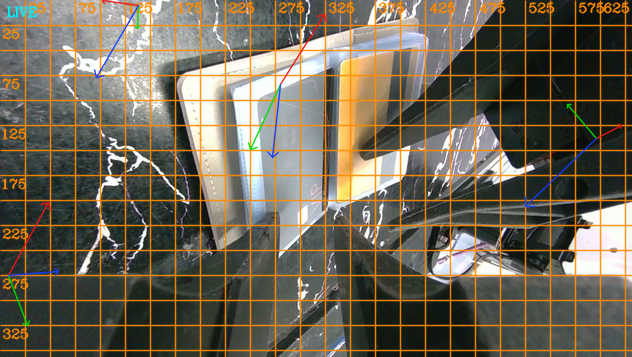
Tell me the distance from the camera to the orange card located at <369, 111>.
18cm.
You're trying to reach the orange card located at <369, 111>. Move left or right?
Right.
